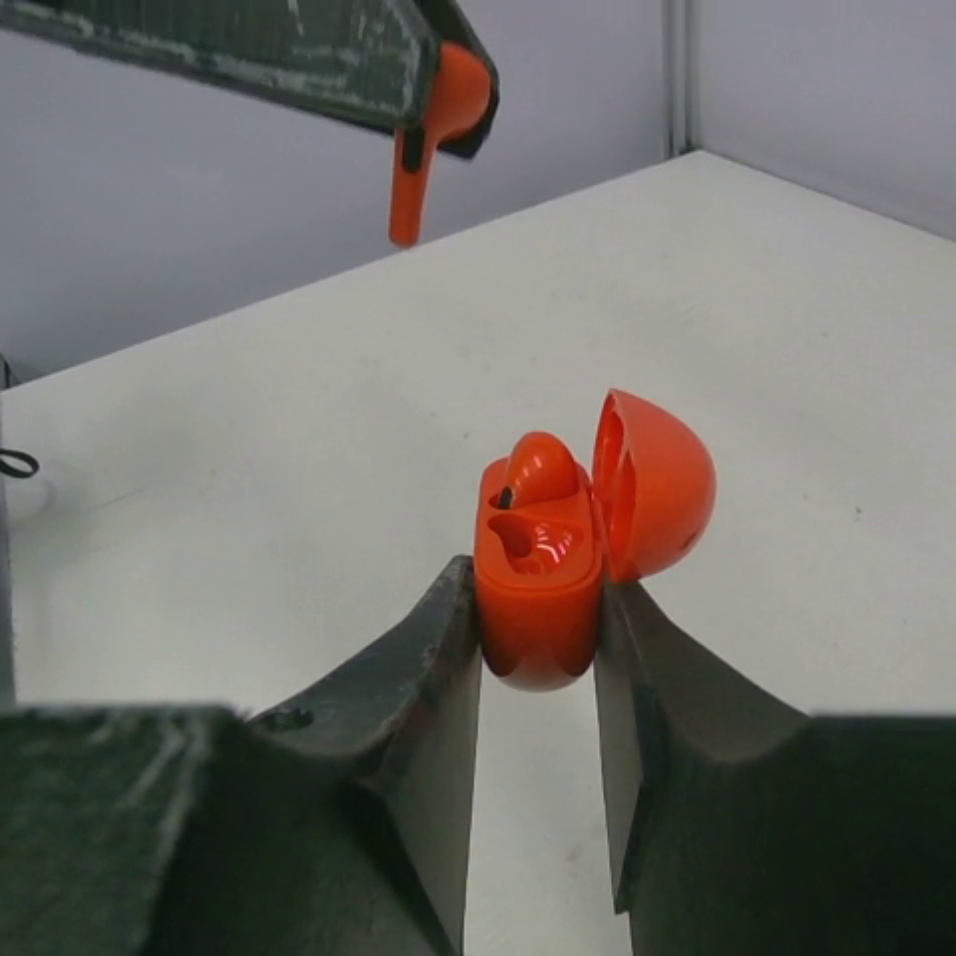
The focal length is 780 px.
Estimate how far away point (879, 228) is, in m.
0.65
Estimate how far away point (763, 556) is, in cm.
39.1
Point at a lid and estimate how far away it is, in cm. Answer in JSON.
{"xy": [654, 469], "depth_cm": 11.6}
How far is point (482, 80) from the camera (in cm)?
12.1
